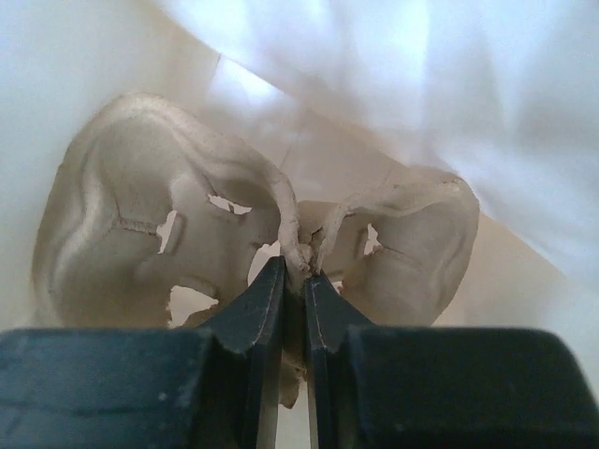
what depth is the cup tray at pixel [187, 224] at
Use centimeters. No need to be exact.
16 centimeters.
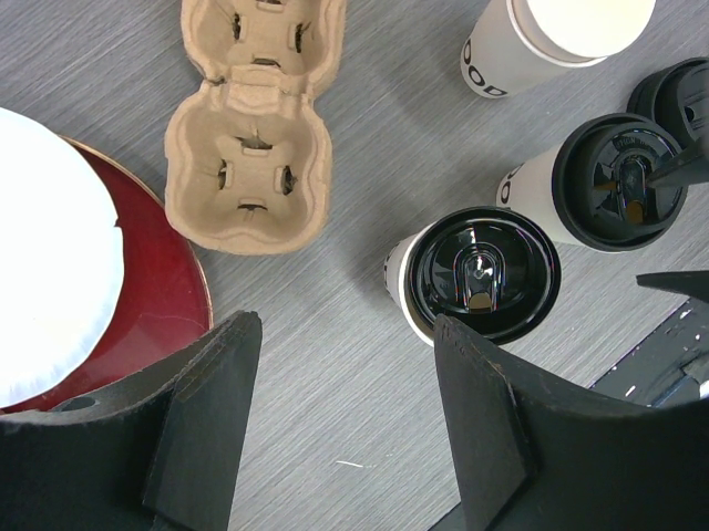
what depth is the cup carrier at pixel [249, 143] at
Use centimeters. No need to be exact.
32 centimeters.
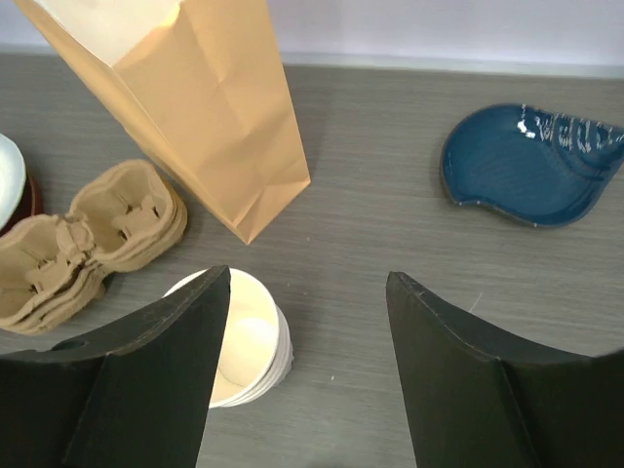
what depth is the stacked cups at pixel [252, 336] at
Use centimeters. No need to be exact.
28 centimeters.
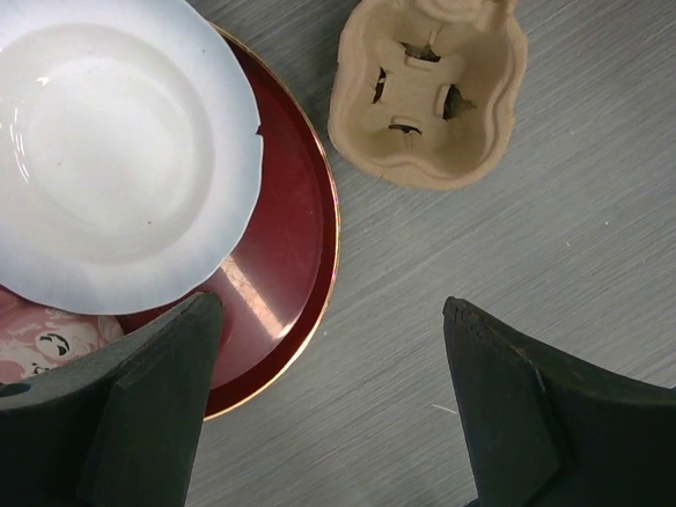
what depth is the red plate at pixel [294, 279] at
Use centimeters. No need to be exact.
34 centimeters.
